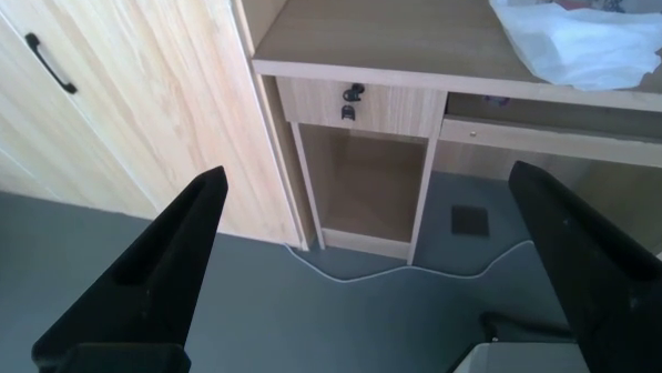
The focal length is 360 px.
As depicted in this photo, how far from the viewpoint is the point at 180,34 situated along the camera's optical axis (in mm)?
527

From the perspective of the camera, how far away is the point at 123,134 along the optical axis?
2.429 ft

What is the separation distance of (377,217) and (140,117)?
1.972ft

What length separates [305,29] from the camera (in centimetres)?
58.3

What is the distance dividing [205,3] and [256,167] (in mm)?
328

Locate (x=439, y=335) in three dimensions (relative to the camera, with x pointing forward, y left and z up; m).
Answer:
(0.882, -0.266, -0.367)

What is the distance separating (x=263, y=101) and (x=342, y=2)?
0.727ft

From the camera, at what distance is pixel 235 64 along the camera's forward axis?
1.805ft

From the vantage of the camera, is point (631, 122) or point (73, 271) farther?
point (73, 271)

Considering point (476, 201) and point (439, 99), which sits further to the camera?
point (476, 201)

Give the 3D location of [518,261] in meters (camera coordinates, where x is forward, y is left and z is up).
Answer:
(0.988, -0.513, -0.206)

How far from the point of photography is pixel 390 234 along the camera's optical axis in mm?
934

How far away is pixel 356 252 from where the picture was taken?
3.372 ft

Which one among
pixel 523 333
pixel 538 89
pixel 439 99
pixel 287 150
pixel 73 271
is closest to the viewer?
pixel 538 89

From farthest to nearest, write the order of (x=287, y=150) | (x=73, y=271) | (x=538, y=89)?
(x=73, y=271), (x=287, y=150), (x=538, y=89)

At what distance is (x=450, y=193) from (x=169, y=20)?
905 mm

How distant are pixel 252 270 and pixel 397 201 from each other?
44.5cm

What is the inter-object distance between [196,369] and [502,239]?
0.88 metres

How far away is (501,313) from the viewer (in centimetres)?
90.8

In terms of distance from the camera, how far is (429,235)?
3.447ft

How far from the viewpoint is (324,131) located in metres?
0.83

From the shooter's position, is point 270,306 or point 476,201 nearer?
point 270,306

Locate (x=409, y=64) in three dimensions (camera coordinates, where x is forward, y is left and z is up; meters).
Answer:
(0.514, -0.111, 0.171)
